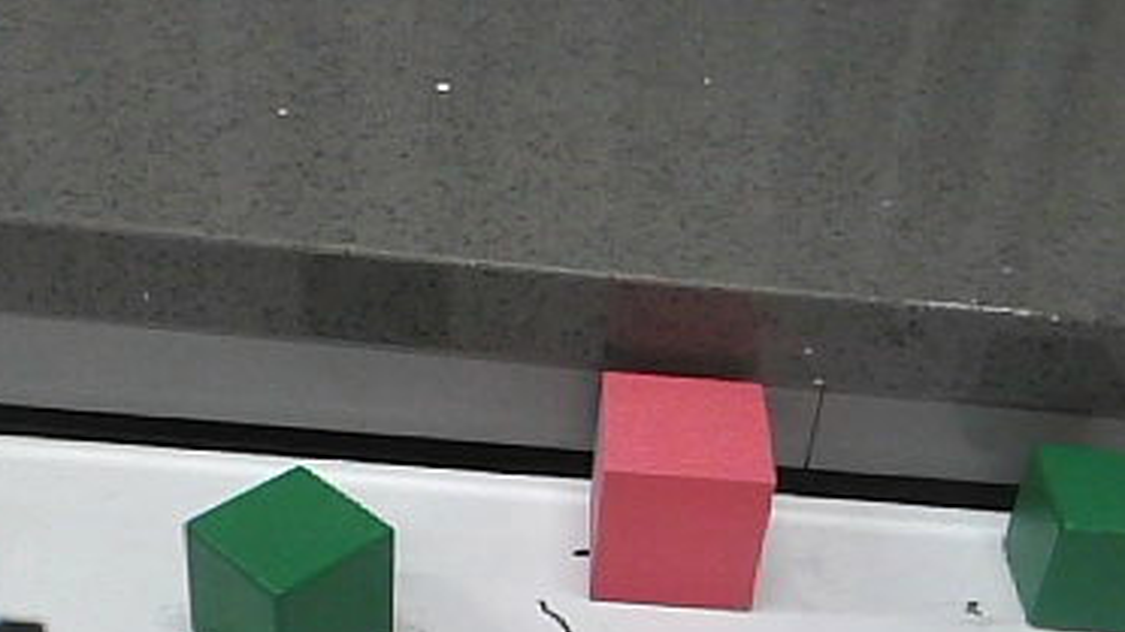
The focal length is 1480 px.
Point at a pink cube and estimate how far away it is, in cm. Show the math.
Position in the image: (684, 467)
Opposite edges: (674, 602), (691, 379)
Apparent size = √((691 − 674)² + (602 − 379)²) = 224 px
Real size ≈ 8.1 cm
Depth = focal length × real size / apparent size = 1480 × 8.1 / 224 = 53.5 cm
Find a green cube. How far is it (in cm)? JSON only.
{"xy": [288, 563], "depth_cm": 46.0}
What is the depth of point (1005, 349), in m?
0.549
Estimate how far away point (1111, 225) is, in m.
0.605
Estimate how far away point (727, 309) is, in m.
0.540
